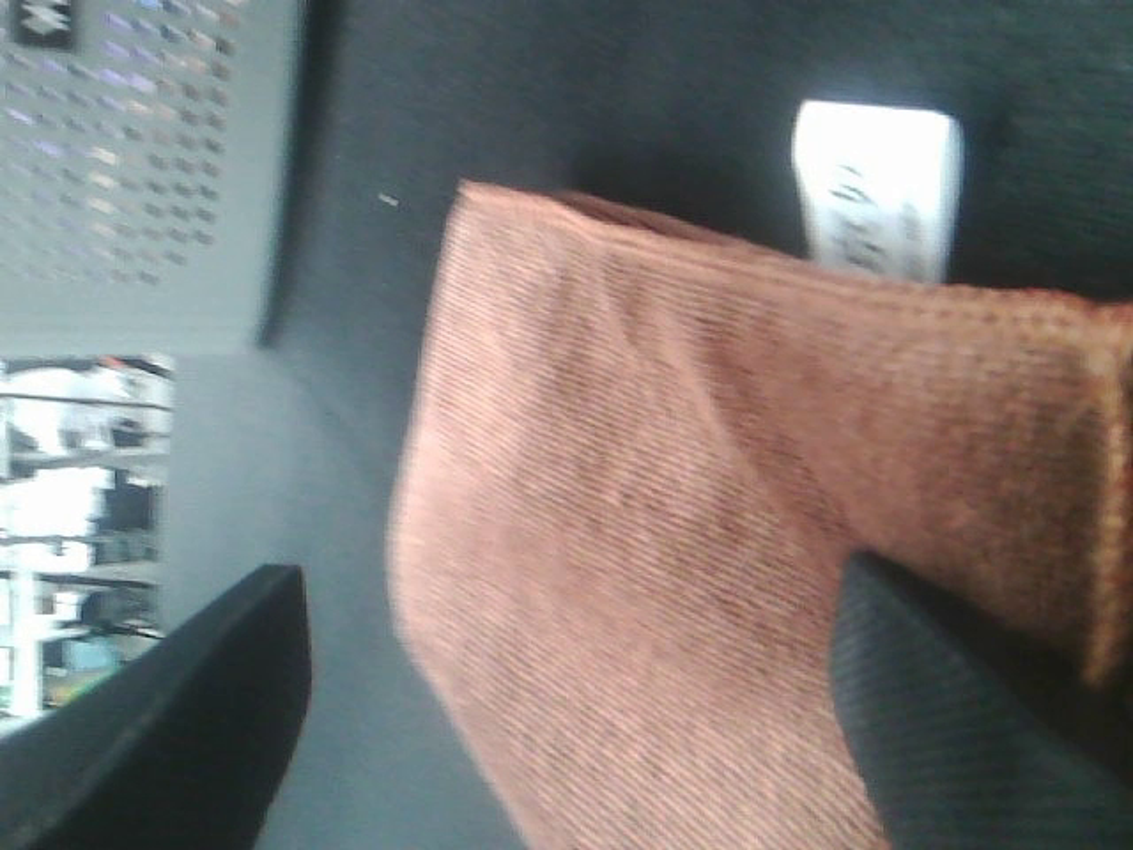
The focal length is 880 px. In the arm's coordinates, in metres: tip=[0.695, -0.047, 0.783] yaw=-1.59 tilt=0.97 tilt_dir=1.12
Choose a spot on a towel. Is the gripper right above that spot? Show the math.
Towel: pixel (691, 533)
Where the gripper would land: (717, 593)
Error right in the picture ~ -0.005 m
Error up in the picture ~ 0.009 m
Picture right, in the arm's axes = (cos(yaw), sin(yaw)) = (cos(-1.59), sin(-1.59)) = (-0.019, -1.000)
Picture up, in the arm's axes = (-sin(yaw), cos(yaw)) = (1.000, -0.019)
Move = error right * picture right + error up * picture up = -0.005 * (-0.019, -1.000) + 0.009 * (1.000, -0.019) = (0.009, 0.005) m
New position = tip + move = (0.695, -0.047) + (0.009, 0.005) = (0.704, -0.042) m
Distance to move = sqrt(0.009**2 + 0.005**2) = 0.010 m
Lined up (within 0.02 m)? 0.010 < 0.02, so yes
